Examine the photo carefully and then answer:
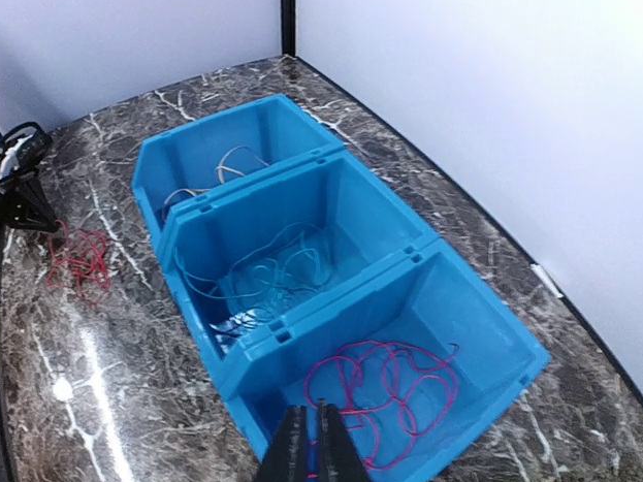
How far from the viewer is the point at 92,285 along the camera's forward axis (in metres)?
0.39

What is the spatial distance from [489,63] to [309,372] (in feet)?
1.49

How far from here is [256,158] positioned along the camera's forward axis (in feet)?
1.66

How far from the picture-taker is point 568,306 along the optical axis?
433mm

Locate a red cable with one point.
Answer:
[404,393]

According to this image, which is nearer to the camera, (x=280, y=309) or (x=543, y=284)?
(x=280, y=309)

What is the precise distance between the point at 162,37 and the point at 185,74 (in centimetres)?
12.2

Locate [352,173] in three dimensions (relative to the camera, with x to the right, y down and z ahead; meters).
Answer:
(0.034, -0.074, 0.384)

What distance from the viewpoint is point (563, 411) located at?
316mm

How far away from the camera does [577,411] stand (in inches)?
12.37

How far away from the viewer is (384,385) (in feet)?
1.11

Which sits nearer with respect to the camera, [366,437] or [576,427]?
[366,437]

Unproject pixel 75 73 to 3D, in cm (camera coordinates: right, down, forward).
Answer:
(-55.4, -38.0, 60.5)

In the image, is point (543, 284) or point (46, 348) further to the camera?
point (543, 284)

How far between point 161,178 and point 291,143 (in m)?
0.18

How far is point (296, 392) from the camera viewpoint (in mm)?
330

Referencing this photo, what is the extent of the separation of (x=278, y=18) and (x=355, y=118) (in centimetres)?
42.1

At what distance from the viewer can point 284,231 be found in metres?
0.42
